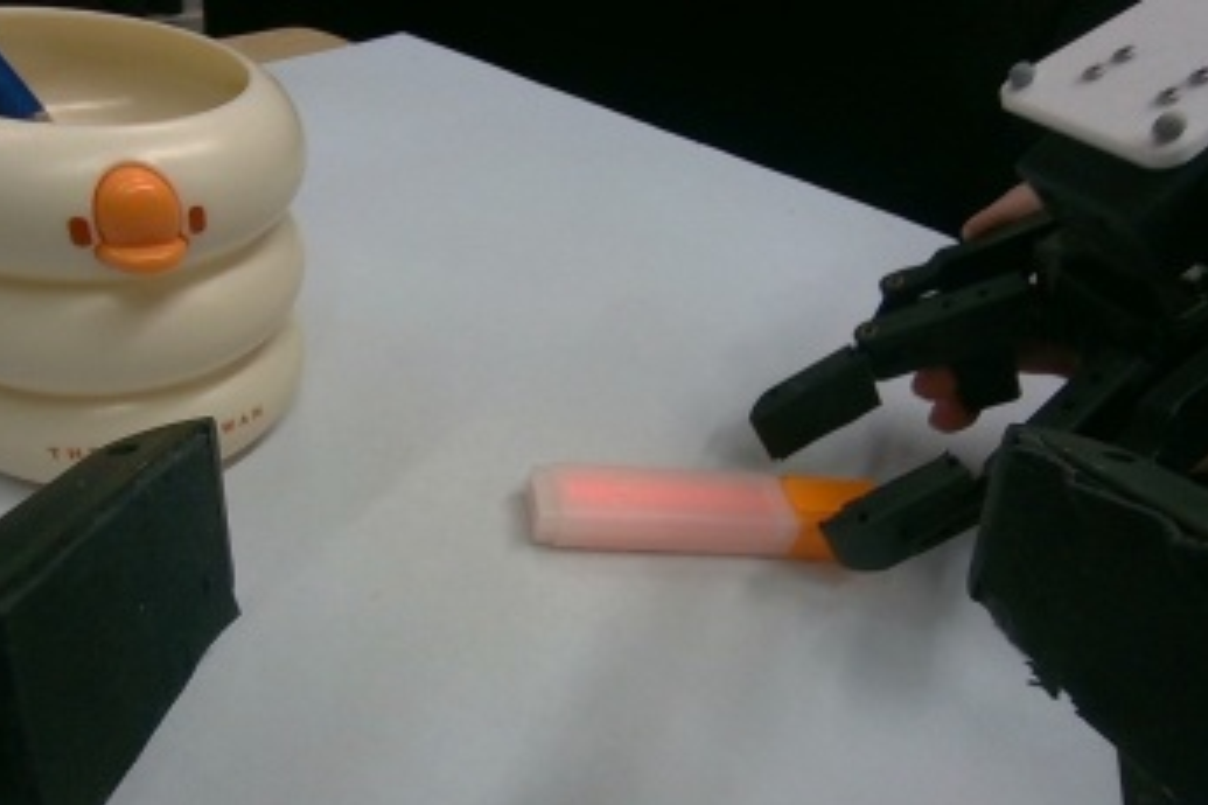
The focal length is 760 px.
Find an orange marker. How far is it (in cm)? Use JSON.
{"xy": [604, 509], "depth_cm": 22.1}
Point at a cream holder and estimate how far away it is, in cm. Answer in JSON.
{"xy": [82, 250], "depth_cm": 15.5}
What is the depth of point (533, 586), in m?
0.212
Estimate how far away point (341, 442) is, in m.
0.240
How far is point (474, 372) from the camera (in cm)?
28.1
